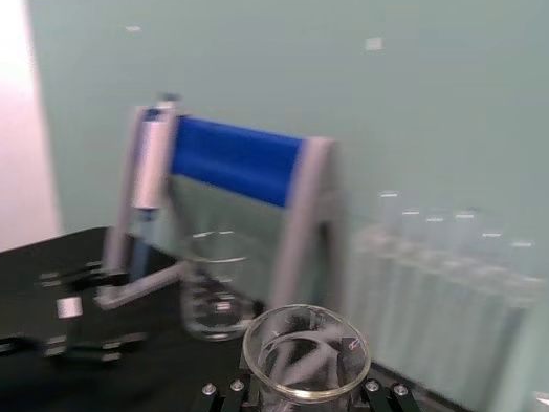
how far is pixel <332, 403> from pixel <416, 346> in real life
366 millimeters.
how far is pixel <281, 98> from pixel <259, 259> in real life
231 millimeters.
how far is pixel <114, 373> from pixel <311, 163> in real life
318 millimeters.
How much distance separates the camera from pixel <281, 98>?
506 millimeters.
Camera-to-pixel <134, 139> range?
528 millimeters.
Tell me which of pixel <416, 346> and pixel <311, 163> is more distant from the lens.
Pixel <416, 346>.
Give the depth of pixel <259, 259> relative to the camera.
600 millimeters.
Less than 300 millimeters from the camera: is that where pixel <114, 373> is? Write 1 for yes and 0 for no.
0
